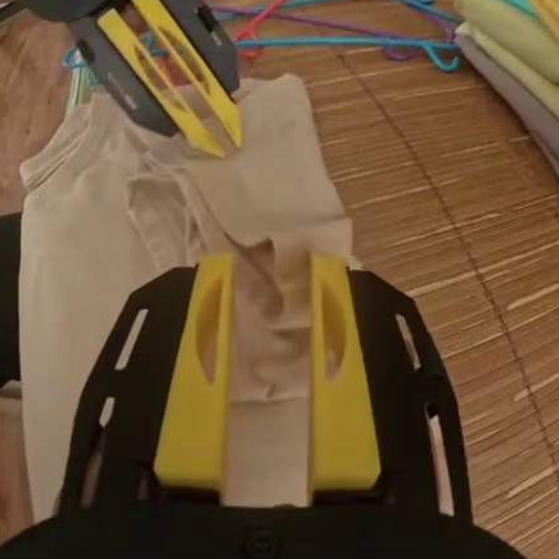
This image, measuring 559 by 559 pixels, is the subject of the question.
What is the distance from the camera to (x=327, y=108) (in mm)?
334

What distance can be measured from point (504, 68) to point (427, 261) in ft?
0.82

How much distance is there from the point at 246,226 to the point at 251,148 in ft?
0.25

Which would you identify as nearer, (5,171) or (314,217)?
(314,217)

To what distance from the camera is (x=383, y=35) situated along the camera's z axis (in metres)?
0.37

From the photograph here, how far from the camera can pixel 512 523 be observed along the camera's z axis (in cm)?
19.0

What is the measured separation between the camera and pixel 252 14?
1.325 ft

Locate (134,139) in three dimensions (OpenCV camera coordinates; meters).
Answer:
(-0.138, -0.134, 0.309)

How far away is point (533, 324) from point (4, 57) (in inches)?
121.87

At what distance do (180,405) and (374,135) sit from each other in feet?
1.03

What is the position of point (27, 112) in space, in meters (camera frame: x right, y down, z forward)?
(-1.300, -0.858, 1.445)

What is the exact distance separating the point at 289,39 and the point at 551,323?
393 millimetres

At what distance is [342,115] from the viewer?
33.0 cm

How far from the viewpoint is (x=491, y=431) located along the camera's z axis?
21.7 cm

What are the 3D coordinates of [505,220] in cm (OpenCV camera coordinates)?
(19.8, -4.9, 27.7)

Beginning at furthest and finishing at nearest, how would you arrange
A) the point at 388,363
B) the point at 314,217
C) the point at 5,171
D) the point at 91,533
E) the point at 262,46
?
the point at 5,171
the point at 262,46
the point at 314,217
the point at 388,363
the point at 91,533

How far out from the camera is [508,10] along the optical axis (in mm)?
257

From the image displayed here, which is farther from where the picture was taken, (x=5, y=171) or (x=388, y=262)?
(x=5, y=171)

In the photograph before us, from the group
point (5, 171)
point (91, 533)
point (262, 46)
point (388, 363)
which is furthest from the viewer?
point (5, 171)

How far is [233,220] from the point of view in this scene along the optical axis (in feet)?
0.84

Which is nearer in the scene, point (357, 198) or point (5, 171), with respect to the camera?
point (357, 198)

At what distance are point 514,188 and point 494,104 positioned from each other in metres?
0.12

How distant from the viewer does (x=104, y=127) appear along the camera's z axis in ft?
1.04
